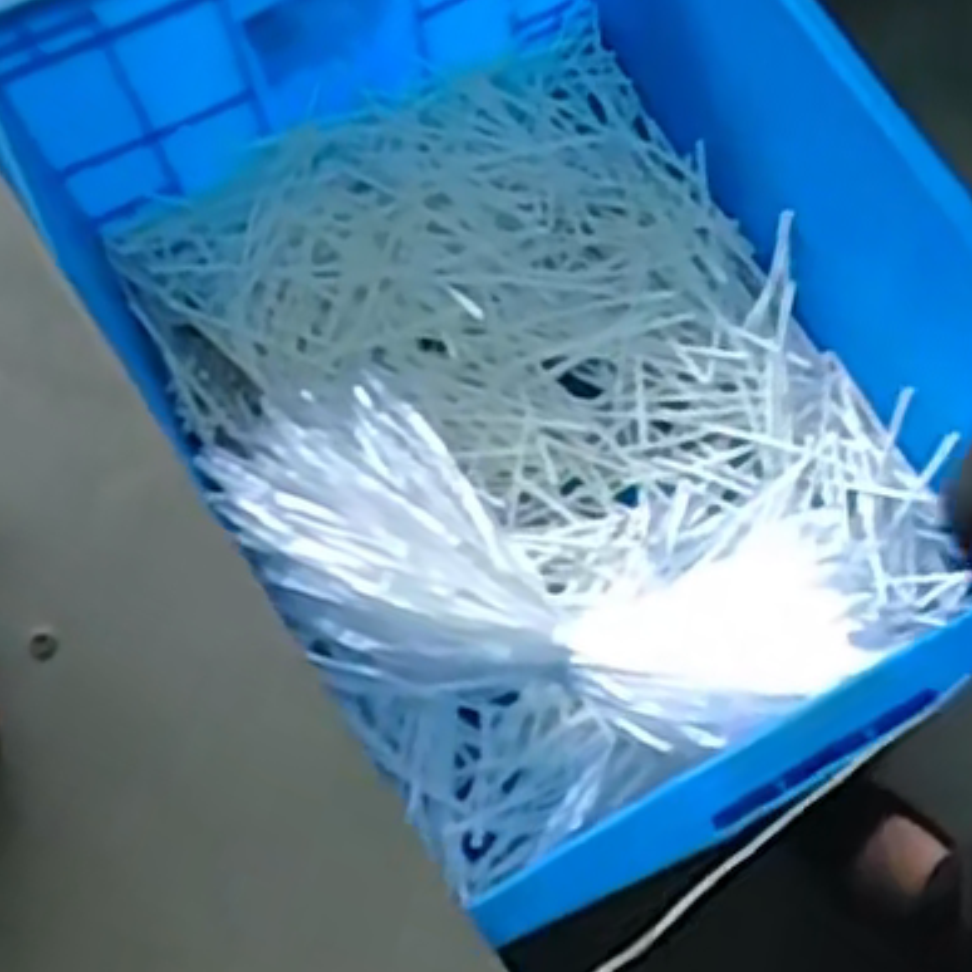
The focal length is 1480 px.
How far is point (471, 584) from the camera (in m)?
0.740
